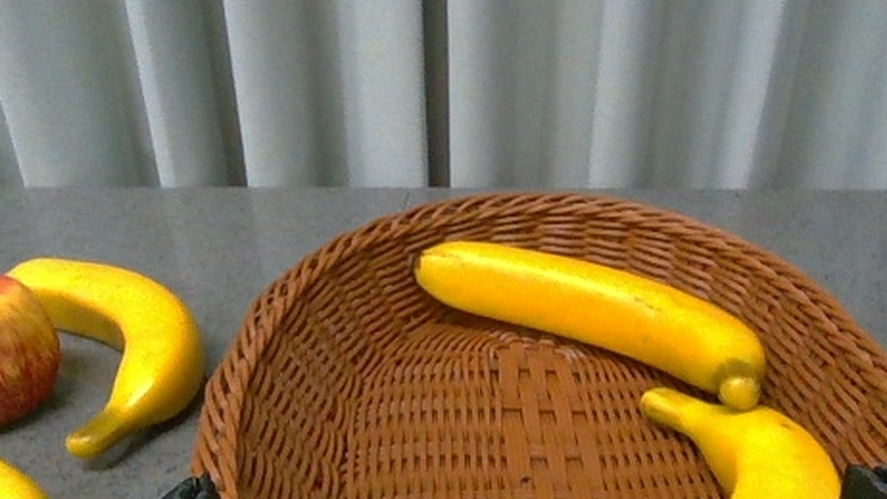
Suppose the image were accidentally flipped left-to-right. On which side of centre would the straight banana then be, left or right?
Left.
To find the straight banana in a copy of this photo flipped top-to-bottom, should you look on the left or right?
Right.
